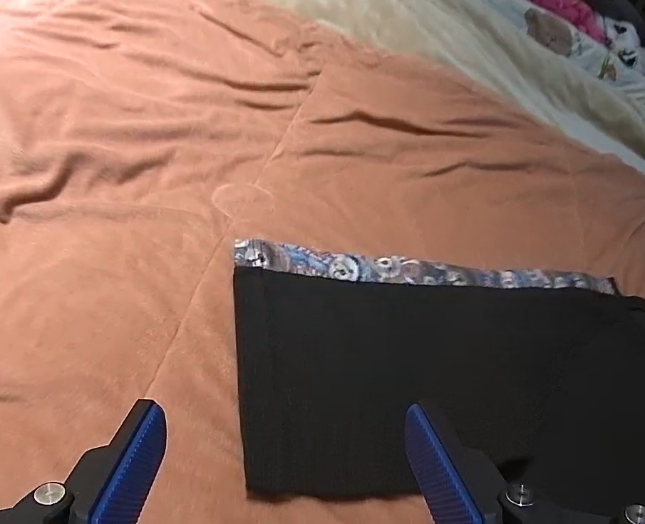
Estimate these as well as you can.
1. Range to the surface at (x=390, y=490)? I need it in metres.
0.213 m
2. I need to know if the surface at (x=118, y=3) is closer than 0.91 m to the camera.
yes
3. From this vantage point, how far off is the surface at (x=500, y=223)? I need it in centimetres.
44.4 cm
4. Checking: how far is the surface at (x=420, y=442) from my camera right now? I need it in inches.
3.7 in
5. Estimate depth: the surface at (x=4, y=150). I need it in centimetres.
26.6 cm
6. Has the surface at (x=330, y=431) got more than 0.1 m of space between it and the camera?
yes
